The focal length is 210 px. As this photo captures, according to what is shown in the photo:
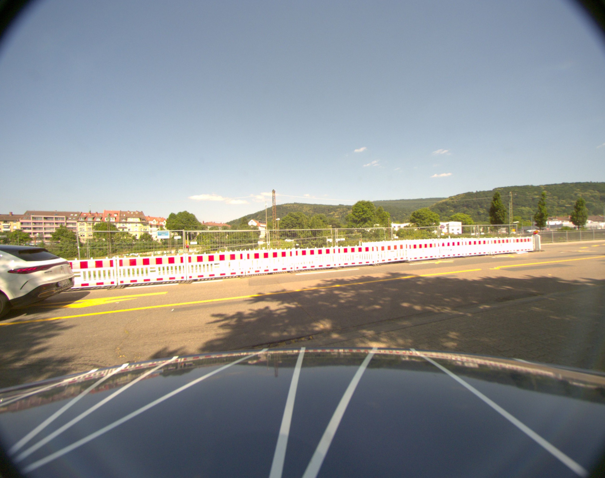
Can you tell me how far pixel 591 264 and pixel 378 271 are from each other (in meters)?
9.48

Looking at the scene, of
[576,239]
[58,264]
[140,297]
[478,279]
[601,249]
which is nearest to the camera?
[58,264]

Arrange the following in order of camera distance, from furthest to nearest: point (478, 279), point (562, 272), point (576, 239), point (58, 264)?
point (576, 239)
point (562, 272)
point (478, 279)
point (58, 264)

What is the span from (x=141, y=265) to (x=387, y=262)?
35.4ft

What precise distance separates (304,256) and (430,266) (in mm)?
6709

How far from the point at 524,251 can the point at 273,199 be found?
3084 centimetres

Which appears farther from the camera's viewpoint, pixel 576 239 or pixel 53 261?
pixel 576 239

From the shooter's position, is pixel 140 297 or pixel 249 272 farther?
pixel 249 272

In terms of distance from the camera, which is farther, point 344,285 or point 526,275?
point 526,275

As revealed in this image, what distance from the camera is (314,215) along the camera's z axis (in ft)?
93.9

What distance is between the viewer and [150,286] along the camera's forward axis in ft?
24.9

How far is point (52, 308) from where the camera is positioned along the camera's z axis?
5876 mm

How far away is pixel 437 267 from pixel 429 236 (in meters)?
17.2

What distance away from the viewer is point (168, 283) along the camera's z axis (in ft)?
25.4

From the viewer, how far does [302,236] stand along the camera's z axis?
2718 cm

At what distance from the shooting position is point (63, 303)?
628cm

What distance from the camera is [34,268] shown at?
502cm

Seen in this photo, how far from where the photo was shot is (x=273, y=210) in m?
36.5

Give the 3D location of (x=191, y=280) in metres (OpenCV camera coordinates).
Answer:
(-4.24, 1.45, 7.99)

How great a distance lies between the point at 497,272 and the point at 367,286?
597 cm

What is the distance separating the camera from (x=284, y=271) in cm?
940

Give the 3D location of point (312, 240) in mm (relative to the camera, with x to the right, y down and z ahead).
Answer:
(1086, -63, 27447)

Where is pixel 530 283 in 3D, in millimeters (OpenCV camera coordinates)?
(7490, 1383, 7011)
